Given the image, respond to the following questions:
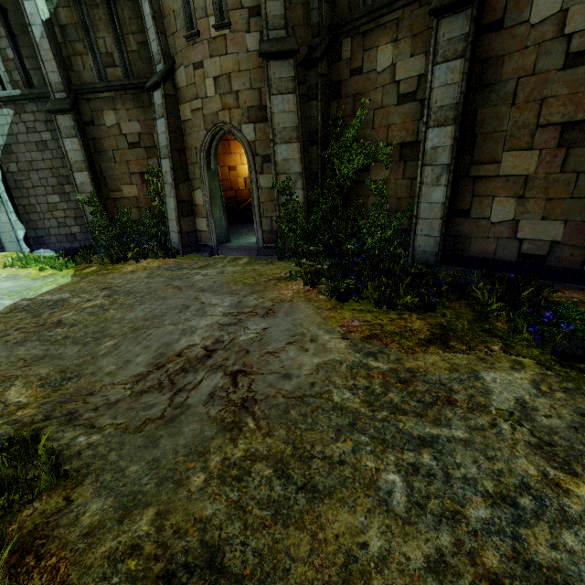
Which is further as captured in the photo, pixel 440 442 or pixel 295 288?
pixel 295 288

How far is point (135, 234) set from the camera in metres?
11.8

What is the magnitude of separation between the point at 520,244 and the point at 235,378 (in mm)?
6415

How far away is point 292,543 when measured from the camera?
2164mm

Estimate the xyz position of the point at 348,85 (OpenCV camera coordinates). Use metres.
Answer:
(1.52, -5.61, 7.93)

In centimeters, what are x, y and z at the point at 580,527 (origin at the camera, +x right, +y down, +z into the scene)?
(215, 175, 218)

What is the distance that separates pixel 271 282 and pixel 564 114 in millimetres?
6432

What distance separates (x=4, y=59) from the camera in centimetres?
1027

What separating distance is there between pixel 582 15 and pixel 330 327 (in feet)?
21.9

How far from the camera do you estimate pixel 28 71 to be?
10.4 m

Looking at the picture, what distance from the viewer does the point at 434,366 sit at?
380 centimetres

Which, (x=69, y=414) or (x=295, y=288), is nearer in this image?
(x=69, y=414)

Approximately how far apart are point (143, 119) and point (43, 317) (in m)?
8.43

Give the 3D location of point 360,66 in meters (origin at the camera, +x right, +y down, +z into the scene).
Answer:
(1.76, -5.86, 7.58)

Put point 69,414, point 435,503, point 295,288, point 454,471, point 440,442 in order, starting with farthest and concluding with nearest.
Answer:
point 295,288 > point 69,414 > point 440,442 > point 454,471 > point 435,503

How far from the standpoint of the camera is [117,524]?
210 centimetres

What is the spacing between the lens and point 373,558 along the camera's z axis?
205cm

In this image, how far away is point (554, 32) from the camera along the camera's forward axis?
5.12 meters

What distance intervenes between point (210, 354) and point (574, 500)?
4199 millimetres

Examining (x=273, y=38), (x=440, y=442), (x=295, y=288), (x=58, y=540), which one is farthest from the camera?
(x=273, y=38)

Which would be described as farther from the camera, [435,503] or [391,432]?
[391,432]

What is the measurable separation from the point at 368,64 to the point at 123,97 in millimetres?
8850

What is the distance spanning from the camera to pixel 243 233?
1343 cm
